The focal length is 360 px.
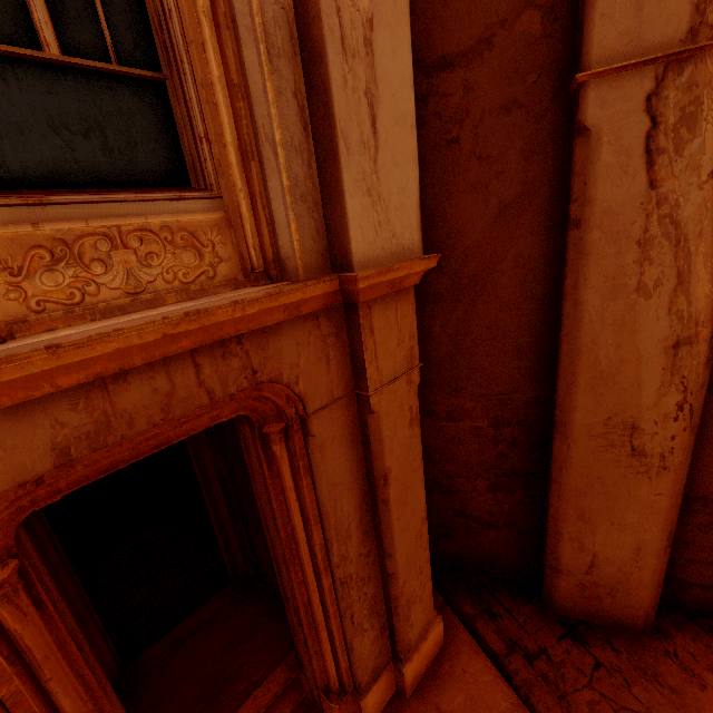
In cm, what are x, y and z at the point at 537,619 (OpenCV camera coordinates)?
(229, 333, 451)

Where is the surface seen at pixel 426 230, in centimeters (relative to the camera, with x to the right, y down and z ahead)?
(73, -133, 376)

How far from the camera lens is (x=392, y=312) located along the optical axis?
9.18 feet

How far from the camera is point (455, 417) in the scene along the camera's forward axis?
442 centimetres

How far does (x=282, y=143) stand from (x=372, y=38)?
882 mm

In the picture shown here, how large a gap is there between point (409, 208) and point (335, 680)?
14.4ft

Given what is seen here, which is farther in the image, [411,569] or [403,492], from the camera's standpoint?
[411,569]

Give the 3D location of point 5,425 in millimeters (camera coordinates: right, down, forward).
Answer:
(-1395, 272, 1415)

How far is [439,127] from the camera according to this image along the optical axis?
3393mm

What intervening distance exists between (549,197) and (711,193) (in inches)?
43.4

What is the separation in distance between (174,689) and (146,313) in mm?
4867

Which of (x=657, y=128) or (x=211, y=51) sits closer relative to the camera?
(x=211, y=51)

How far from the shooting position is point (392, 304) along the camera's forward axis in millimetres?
2781

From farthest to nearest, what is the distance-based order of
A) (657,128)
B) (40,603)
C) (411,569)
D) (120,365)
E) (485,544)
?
(485,544) → (411,569) → (657,128) → (40,603) → (120,365)

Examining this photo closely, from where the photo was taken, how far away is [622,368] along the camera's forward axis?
3293 mm

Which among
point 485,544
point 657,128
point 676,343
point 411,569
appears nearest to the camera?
point 657,128

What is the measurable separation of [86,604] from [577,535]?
5567 millimetres

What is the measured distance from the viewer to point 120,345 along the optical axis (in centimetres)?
154

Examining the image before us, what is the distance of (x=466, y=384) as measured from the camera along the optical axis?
422 cm

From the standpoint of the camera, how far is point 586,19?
2578 mm

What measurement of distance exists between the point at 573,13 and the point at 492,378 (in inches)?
127

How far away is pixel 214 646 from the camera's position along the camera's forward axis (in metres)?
4.55

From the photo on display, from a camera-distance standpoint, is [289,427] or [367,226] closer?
[367,226]
